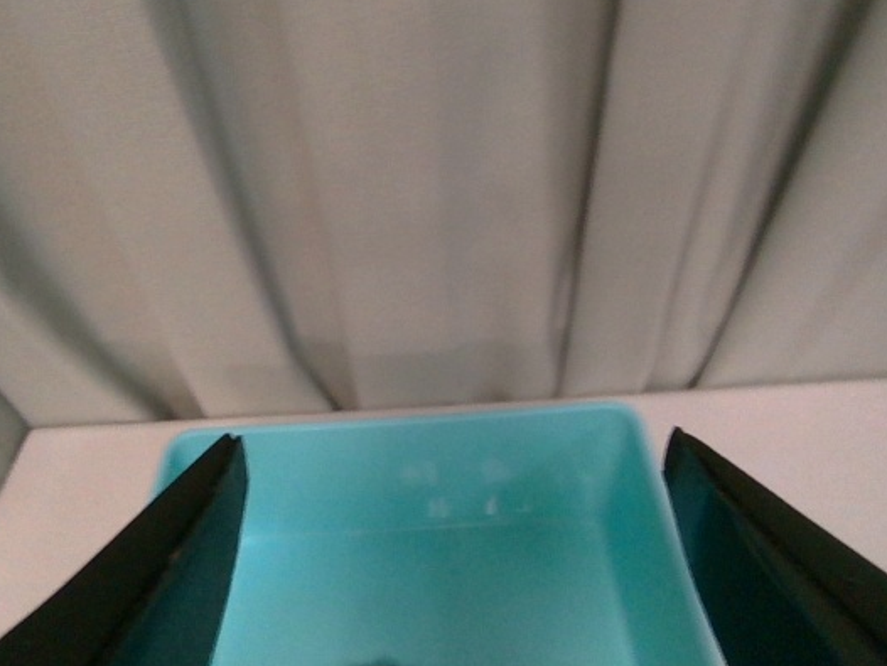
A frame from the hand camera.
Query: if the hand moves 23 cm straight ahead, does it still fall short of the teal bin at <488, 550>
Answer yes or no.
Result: No
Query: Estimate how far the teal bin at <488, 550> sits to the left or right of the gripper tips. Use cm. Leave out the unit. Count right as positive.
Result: 5.1
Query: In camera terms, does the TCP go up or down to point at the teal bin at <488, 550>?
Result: down
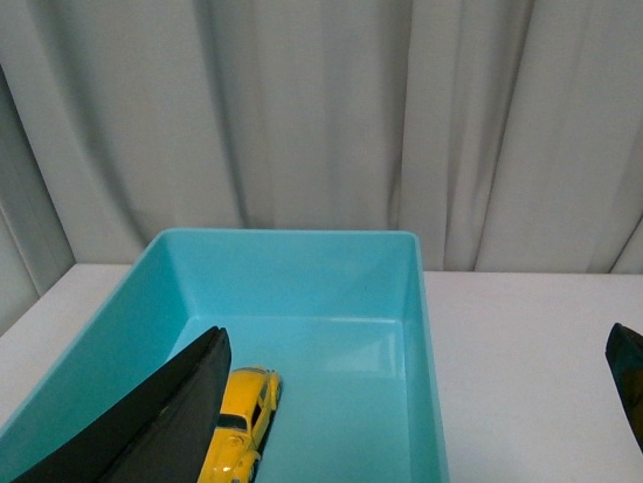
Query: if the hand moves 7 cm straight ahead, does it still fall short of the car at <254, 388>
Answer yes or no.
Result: Yes
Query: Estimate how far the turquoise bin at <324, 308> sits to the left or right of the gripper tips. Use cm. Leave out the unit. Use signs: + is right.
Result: -5.3
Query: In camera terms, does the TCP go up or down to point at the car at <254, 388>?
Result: down
